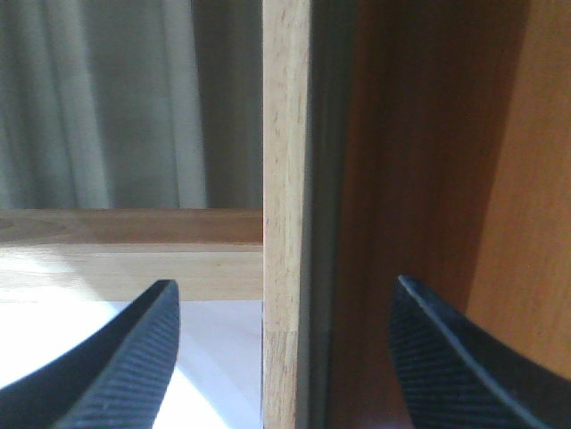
Please tell me the depth of the point at x=96, y=336 as seen from the camera. In centimetres, please. A rough figure will do.
Answer: 9 centimeters
Please report the distance between the lens and the point at x=128, y=398. In centimetres, please. A rough figure will do.
Answer: 9 centimeters
depth of the point at x=289, y=141
In centimetres, please. A rough figure will do.
Answer: 14 centimeters
